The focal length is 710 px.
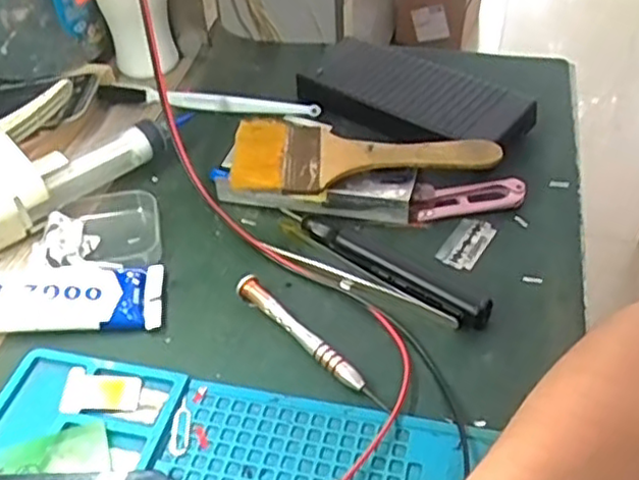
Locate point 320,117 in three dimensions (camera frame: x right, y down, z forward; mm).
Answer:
(1, -92, 533)

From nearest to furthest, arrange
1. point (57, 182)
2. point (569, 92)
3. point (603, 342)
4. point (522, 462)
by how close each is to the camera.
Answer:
point (522, 462), point (603, 342), point (57, 182), point (569, 92)

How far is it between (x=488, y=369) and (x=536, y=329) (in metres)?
0.04

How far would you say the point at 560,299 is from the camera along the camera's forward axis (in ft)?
1.25

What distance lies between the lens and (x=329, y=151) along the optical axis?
446 mm

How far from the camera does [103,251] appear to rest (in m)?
0.43

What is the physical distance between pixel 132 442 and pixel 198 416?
1.26 inches

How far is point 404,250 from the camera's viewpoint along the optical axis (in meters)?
0.41

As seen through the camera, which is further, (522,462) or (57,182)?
(57,182)

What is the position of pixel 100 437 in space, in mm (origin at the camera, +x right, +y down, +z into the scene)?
(-102, 92, 331)

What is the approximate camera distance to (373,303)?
385 millimetres

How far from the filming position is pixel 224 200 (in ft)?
1.51

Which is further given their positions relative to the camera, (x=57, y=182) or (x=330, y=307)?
(x=57, y=182)

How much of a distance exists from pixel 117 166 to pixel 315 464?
0.25 meters

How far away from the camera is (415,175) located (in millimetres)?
435

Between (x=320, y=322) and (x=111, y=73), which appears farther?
(x=111, y=73)

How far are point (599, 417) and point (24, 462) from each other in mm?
247

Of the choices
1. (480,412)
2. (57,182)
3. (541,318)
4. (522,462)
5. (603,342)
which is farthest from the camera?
(57,182)

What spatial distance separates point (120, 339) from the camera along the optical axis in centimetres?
37.5

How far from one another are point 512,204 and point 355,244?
0.11 meters

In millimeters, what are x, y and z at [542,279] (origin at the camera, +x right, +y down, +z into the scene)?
(124, 22, 389)

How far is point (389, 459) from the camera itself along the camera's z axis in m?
0.32

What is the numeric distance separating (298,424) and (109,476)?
0.287ft
